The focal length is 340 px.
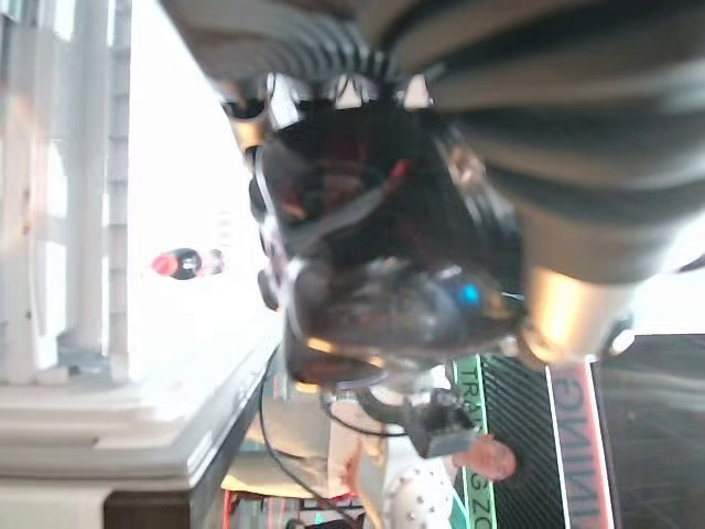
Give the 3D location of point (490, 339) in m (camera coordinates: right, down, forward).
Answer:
(0.032, 0.014, 0.084)

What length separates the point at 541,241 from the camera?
0.07 m

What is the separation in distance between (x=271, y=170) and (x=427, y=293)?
0.05 metres

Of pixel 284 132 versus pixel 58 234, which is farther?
pixel 58 234

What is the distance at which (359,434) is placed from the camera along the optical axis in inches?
9.20

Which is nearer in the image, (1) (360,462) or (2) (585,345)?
(2) (585,345)

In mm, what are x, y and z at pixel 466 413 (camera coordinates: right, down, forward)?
(68, 83, 215)

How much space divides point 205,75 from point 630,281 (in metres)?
0.10

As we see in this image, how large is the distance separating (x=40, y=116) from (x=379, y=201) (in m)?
0.26

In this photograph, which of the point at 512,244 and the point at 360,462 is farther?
the point at 360,462

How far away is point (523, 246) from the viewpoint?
0.07 metres

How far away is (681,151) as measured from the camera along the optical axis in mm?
46

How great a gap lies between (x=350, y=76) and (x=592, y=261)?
7.1 centimetres

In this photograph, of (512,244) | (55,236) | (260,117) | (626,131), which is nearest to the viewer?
(626,131)

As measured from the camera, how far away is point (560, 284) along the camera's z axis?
71 mm

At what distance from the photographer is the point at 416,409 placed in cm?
21.1

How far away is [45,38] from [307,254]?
276 mm

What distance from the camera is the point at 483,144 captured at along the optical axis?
0.201 feet

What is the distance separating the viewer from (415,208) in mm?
83

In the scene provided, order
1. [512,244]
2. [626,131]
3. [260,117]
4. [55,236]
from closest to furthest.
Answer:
[626,131] → [512,244] → [260,117] → [55,236]

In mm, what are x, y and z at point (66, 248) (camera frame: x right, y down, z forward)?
(-184, -21, 217)

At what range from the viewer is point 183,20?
0.07 m

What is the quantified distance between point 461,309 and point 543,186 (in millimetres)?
34
